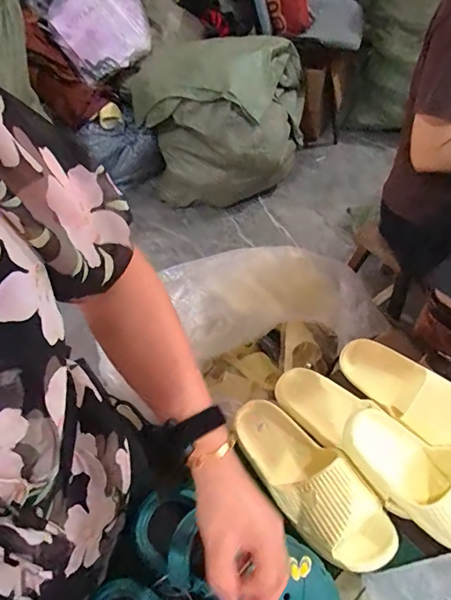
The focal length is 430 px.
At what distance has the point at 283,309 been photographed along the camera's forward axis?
3.753 ft

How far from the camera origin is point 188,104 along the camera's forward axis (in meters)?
1.596

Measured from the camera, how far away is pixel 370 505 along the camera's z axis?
1.781ft

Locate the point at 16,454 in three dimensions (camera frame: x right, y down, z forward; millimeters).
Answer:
(-127, 94, 262)

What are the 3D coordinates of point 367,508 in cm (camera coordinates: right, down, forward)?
(17.8, 26.2, 54.0)

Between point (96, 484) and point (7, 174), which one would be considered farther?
point (96, 484)

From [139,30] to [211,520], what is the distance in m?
1.974

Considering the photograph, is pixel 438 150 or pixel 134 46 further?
pixel 134 46

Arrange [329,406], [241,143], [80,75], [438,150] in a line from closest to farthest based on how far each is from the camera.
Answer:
[329,406] → [438,150] → [241,143] → [80,75]

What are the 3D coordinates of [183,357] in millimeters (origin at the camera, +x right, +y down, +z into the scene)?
(-38, 52, 389)

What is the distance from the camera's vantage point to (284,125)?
5.830 ft

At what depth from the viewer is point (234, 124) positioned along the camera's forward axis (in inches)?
62.33

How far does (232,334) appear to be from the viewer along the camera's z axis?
1.212 meters

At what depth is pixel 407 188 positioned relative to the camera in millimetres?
965

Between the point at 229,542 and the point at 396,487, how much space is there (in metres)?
0.291

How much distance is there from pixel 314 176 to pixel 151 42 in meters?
0.930

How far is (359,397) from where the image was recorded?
26.90 inches

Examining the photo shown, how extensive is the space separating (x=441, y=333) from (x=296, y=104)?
145.8 cm

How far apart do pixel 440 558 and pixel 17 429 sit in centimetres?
53.2

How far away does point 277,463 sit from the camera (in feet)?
2.040

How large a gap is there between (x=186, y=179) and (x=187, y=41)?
53.6cm

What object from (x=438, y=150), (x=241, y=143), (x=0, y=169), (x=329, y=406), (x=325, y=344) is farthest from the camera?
(x=241, y=143)

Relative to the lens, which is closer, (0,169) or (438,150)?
(0,169)
